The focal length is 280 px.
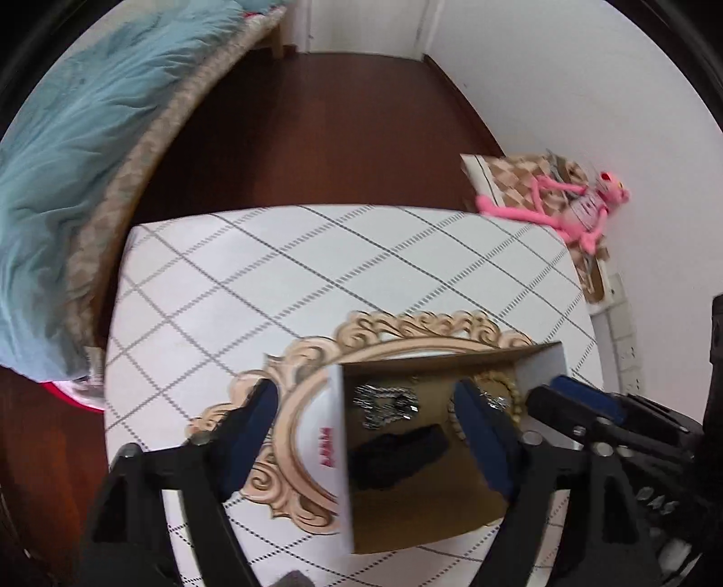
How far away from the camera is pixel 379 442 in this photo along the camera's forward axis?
0.189 metres

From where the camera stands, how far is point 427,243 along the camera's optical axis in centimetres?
27.6

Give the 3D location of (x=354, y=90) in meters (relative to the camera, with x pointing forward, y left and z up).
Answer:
(1.152, 0.047, 1.166)

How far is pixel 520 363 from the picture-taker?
0.743 ft

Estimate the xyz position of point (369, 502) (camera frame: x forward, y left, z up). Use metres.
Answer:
(0.185, -0.005, -0.158)

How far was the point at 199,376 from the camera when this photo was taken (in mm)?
203

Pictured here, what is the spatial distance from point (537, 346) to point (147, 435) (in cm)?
33.8

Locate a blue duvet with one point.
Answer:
(68, 136)

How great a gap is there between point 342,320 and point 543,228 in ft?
0.998

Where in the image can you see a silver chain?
(384, 404)

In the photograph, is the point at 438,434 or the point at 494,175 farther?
the point at 494,175

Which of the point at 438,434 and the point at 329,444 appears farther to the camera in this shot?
the point at 329,444

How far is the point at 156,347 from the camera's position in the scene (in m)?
0.204

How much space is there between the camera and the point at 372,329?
23.8cm

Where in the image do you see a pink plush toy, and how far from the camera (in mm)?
(570,208), 569 mm

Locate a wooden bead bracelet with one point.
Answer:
[513, 393]

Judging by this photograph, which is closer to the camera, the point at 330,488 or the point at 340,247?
the point at 330,488

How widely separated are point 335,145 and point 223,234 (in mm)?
897

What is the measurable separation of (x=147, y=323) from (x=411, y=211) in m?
0.299

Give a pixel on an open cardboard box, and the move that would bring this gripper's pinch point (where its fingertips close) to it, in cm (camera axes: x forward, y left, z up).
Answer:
(342,454), offset (0.6, 1.1, -4.6)

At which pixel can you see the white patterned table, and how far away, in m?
(294,289), 0.242 m

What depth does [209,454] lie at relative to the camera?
0.219 feet

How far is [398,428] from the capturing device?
20.9cm
